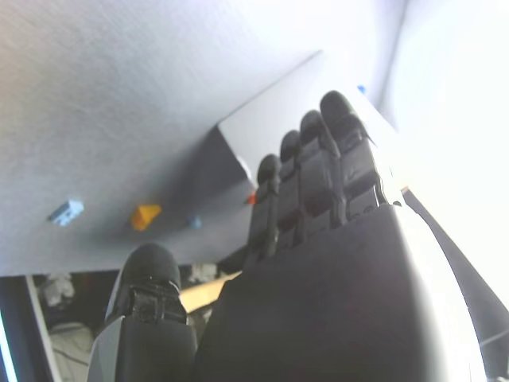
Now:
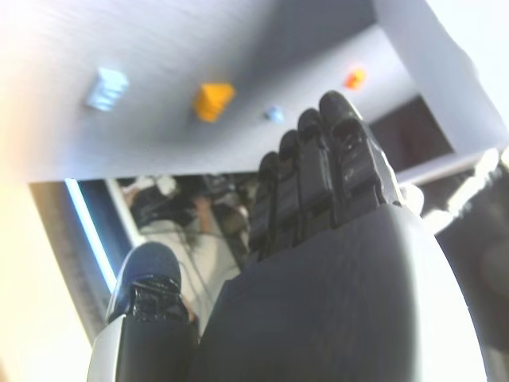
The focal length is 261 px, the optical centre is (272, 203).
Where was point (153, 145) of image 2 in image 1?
[90, 247]
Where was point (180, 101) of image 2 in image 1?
[119, 216]
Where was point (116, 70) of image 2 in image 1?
[77, 201]
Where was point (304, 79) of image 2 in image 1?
[215, 199]
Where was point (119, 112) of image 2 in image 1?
[71, 225]
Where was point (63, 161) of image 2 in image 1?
[10, 261]
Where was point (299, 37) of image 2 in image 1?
[207, 179]
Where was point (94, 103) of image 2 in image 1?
[58, 220]
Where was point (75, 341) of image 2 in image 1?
out of view
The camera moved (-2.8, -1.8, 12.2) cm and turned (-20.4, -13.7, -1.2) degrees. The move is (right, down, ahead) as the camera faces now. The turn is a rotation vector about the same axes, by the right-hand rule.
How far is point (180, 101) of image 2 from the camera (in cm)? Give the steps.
Match in image 1: (119, 216)
Lens distortion: small
With the camera's turn undone = (119, 216) rotated by (20.4, 13.7, 1.2) degrees = (190, 121)
Shift in y = 121 - 101 = 20 px
Pixels from centre = 121 - 203 = -82 px
Depth = (focal length * move down - pixels from centre * move ahead) / shift = (261 * (-1.8) - (-82) * 12.2) / 20 = (-469.8 - (-1000.4)) / 20 = 530.6 / 20 = 26.5 cm
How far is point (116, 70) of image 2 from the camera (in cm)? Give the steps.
Match in image 1: (77, 201)
Lens distortion: small
With the camera's turn undone = (77, 201) rotated by (20.4, 13.7, 1.2) degrees = (153, 107)
Shift in x = 153 - 116 = 37 px
Pixels from centre = 153 - 272 = -119 px
Depth = (focal length * move right - pixels from centre * move ahead) / shift = (261 * (-2.8) - (-119) * 12.2) / 37 = (-730.8 - (-1451.8)) / 37 = 721 / 37 = 19.5 cm
